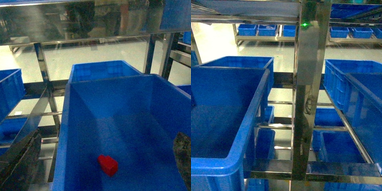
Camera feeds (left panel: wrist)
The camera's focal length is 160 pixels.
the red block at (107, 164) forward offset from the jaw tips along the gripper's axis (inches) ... 7.8
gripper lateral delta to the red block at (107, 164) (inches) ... right: 1.2
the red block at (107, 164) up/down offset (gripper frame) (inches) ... down: 11.3
